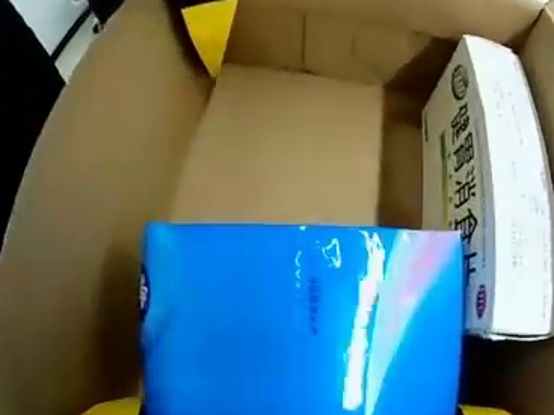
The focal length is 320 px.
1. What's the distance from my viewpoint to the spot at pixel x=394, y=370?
0.070 m.
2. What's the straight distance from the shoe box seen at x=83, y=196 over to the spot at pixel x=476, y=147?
0.126 m.
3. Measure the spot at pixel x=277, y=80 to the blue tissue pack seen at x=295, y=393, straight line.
0.154 m.
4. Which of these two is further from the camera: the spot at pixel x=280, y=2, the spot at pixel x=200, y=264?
The spot at pixel x=280, y=2.
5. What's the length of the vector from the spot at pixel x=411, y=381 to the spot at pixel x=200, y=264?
0.064 m.
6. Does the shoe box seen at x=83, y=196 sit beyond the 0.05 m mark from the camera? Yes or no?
Yes.
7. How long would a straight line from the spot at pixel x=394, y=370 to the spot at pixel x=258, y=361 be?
0.035 m.
